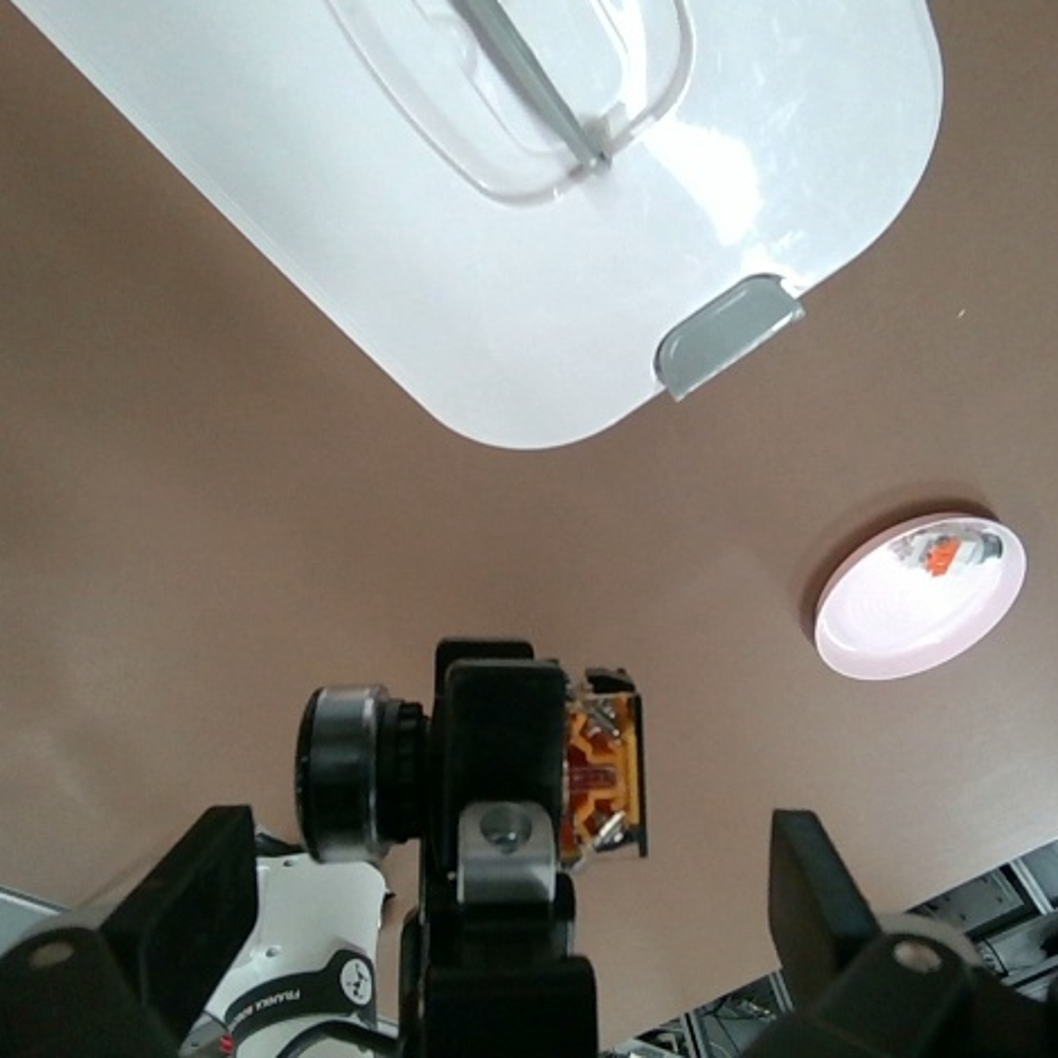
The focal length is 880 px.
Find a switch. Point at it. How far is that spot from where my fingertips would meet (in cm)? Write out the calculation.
Where the fingertips would meet: pixel (512, 857), depth ≈ 16.4 cm
Switch: pixel (606, 766), depth ≈ 18.3 cm
Forward = object depth − fingertip depth = 18.3 − 16.4 = 1.9 cm
Right of the fingertips ≈ 1.9 cm
Down from the fingertips ≈ -1.2 cm
Total distance = √(forward² + right² + down²) = √(1.9² + 1.9² + (-1.2)²) = 2.9 cm
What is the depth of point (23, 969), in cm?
10.1
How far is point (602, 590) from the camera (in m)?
0.666
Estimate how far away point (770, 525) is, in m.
0.656
